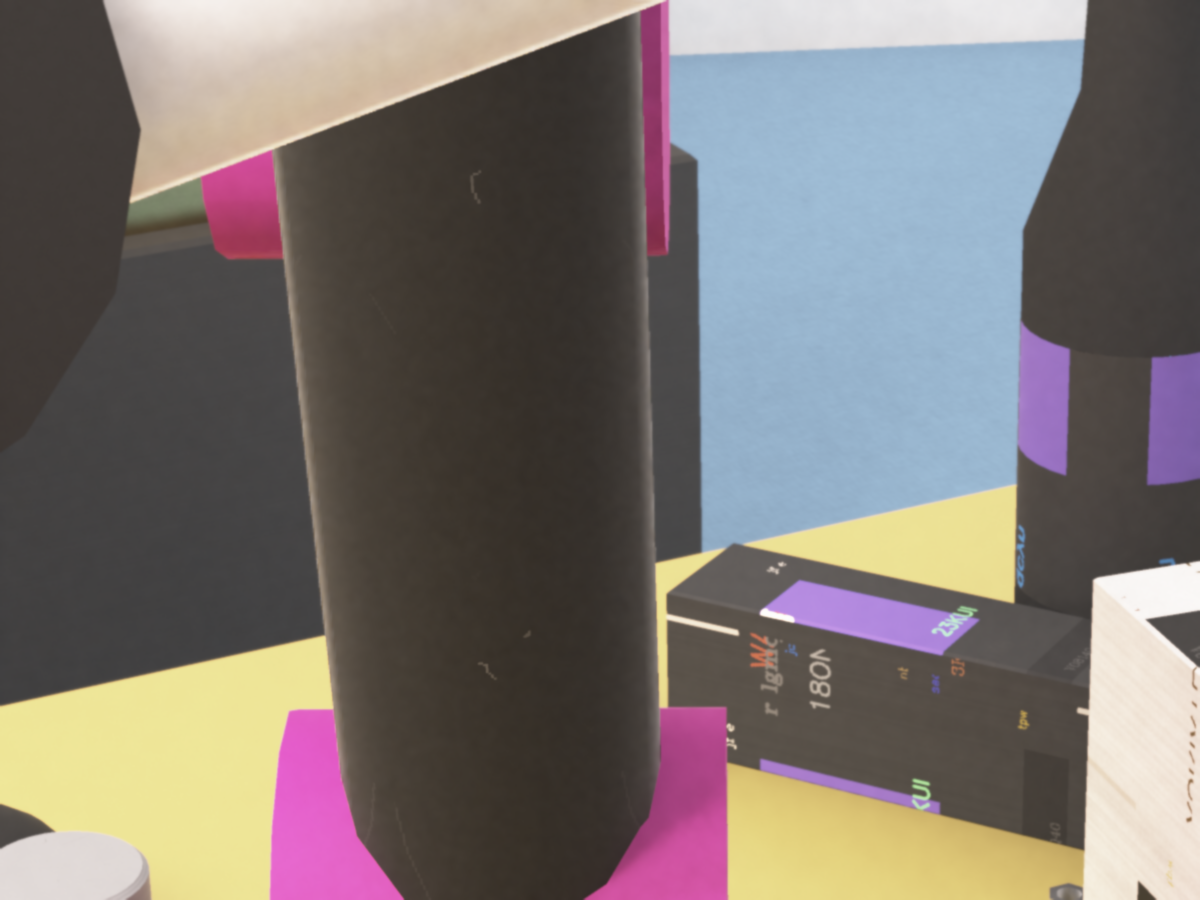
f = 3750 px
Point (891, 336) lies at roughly 3.448 meters from the camera.
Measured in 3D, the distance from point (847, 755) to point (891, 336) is 2.477 meters.
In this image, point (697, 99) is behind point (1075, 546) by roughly 3.156 meters.
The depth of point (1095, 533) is 0.984 meters.
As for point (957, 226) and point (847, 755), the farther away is point (957, 226).
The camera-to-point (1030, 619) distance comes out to 0.977 meters.
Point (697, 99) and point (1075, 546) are 3.183 meters apart.
